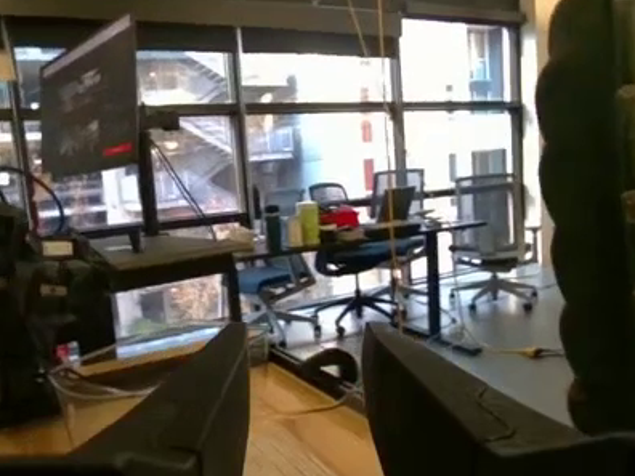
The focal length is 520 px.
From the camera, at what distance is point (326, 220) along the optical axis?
2.822 meters

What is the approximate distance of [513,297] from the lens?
172.42 inches

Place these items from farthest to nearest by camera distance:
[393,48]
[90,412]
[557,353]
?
[393,48] > [557,353] > [90,412]

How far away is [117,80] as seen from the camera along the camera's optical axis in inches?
42.57

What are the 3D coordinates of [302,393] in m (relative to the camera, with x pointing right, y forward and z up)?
(-0.022, 0.699, -0.210)

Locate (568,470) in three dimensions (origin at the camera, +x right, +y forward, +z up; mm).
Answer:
(21, 45, -19)

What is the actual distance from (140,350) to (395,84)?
378.0 cm

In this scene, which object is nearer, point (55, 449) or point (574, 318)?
point (574, 318)

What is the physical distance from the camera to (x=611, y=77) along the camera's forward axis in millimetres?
190

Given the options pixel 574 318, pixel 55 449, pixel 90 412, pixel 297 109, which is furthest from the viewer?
pixel 297 109

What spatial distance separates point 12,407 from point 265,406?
13.05 inches

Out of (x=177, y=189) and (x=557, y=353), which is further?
(x=177, y=189)

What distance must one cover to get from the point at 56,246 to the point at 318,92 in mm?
3408

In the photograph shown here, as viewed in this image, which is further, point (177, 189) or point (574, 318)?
point (177, 189)

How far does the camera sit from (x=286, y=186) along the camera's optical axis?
3822mm

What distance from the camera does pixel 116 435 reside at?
0.060 m

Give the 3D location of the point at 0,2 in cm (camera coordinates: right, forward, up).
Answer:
(-184.1, 284.7, 137.5)

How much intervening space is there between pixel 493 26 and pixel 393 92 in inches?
47.43

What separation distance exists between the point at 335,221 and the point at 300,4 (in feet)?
6.187

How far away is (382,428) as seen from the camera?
3.54 inches

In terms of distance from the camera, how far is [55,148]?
1.278m

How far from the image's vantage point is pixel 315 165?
3923 mm

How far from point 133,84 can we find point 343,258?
2790 millimetres
